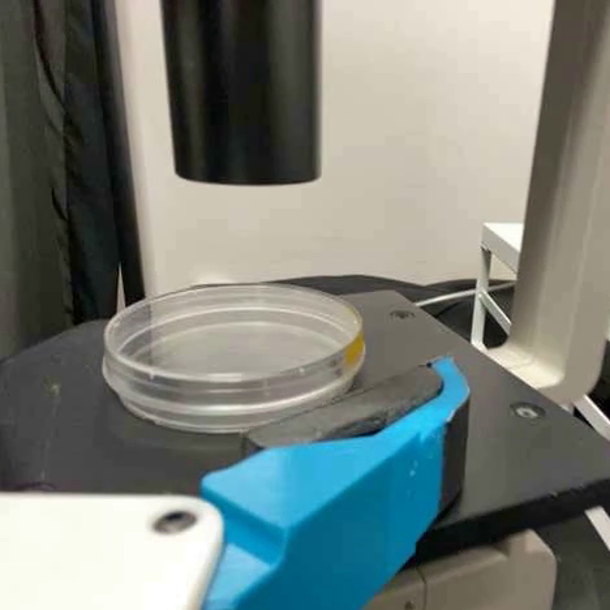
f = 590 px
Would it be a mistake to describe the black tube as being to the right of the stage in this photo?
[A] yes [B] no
A
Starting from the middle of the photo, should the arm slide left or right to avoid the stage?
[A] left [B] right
A
